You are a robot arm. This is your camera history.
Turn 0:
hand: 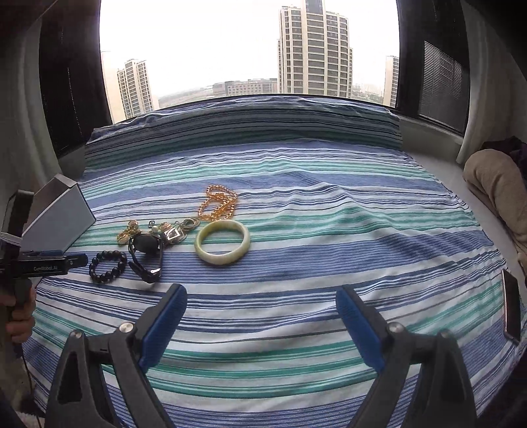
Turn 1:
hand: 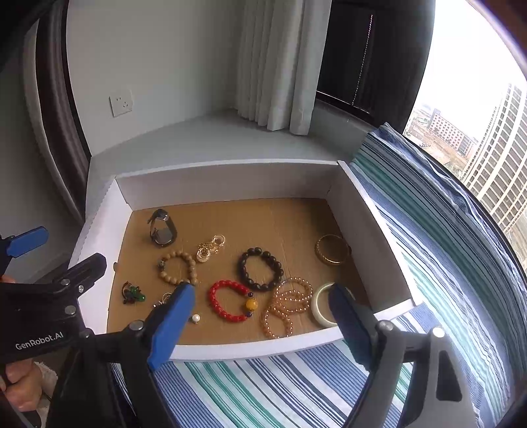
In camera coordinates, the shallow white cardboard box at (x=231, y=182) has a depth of 38.8 centimeters.
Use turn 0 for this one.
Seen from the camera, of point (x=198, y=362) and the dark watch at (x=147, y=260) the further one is the dark watch at (x=147, y=260).
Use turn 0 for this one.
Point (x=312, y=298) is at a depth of 21.2 centimeters.
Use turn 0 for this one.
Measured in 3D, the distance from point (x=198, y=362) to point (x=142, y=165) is 58.5 centimeters.
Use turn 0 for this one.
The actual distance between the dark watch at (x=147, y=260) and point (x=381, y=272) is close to 32.8 centimeters.
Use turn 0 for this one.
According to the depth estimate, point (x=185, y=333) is 18.5 centimeters from the camera.
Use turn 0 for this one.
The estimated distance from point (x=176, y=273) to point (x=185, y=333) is 8.7 centimeters.
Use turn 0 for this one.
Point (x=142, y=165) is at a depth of 53.4 centimeters.
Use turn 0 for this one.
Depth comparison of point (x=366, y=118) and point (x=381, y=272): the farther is point (x=366, y=118).
